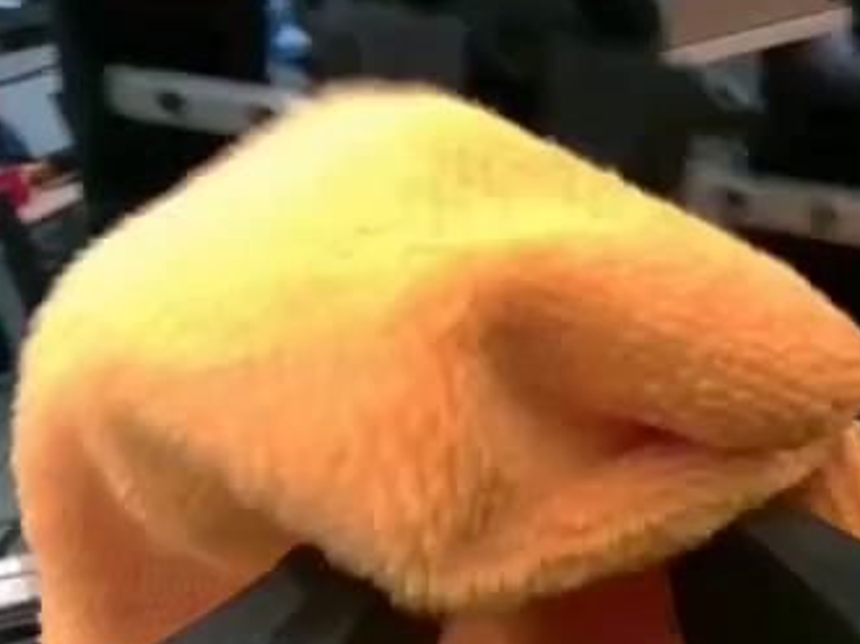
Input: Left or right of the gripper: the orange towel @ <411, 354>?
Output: left
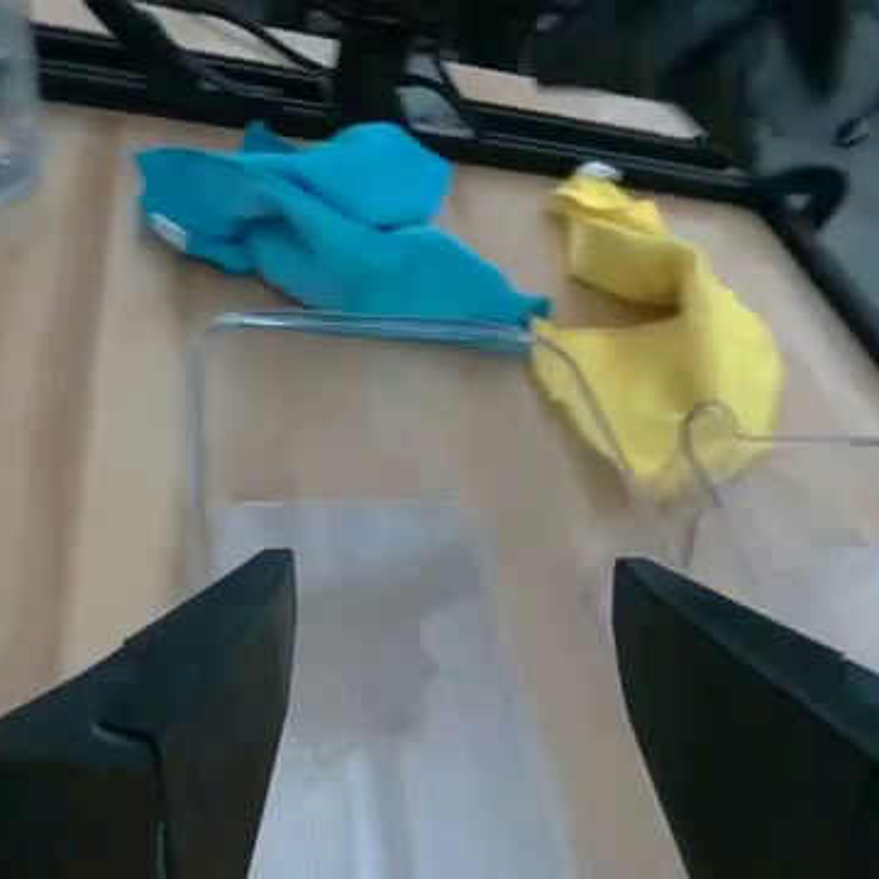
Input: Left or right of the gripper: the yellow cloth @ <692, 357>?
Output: right
